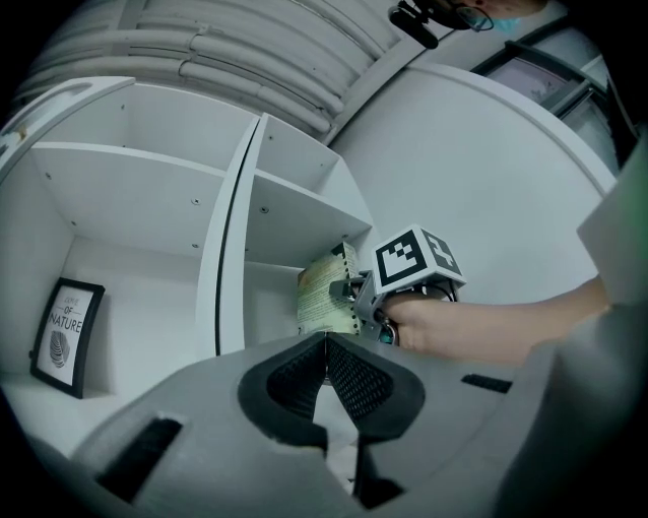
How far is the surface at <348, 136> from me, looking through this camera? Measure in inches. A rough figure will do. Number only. 38
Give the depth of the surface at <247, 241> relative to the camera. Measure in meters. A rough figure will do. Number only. 0.29
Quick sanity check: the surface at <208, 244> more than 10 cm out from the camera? Yep.
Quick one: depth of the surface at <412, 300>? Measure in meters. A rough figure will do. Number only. 0.15
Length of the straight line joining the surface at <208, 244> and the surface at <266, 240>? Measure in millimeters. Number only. 180
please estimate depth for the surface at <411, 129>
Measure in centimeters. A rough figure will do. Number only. 59
